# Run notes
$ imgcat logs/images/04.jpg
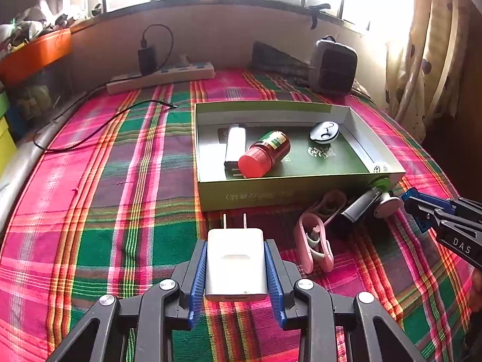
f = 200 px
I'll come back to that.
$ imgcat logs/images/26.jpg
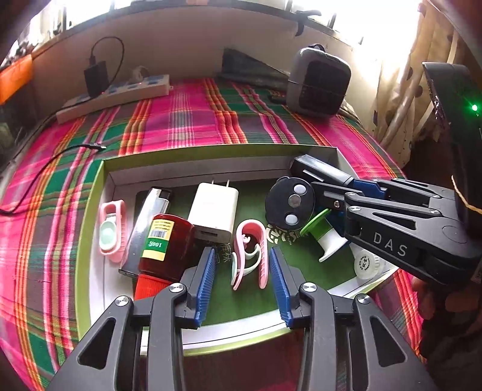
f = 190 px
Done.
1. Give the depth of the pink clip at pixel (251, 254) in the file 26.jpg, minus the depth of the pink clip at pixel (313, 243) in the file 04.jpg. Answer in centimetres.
-2.4 cm.
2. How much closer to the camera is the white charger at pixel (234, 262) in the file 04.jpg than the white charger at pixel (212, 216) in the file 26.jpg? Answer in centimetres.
2.1 cm.
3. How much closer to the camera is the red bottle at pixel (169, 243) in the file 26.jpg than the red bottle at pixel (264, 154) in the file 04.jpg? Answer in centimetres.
8.6 cm.
